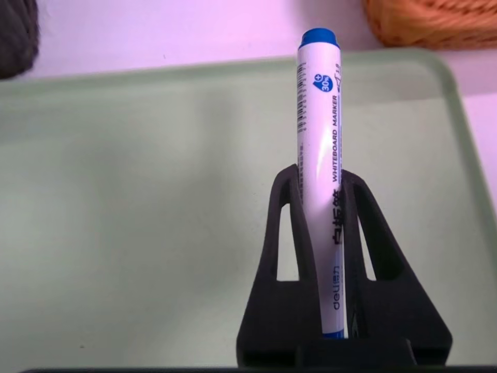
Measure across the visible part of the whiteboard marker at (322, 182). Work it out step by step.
Real span: about 1.4 cm
Opposite edges: (300, 183), (340, 182)
Span in the image = sqrt((340 - 300)^2 + (183 - 182)^2) = 40 px
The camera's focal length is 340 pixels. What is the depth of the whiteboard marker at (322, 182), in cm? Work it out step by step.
Distance = focal length * real span / span in the image = 340 * 1.4 / 40 = 11.9 cm
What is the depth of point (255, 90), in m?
0.257
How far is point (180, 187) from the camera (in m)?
0.233
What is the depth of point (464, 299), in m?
0.239
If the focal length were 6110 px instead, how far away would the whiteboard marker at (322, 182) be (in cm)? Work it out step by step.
Distance = focal length * real span / span in the image = 6110 * 1.4 / 40 = 213.8 cm
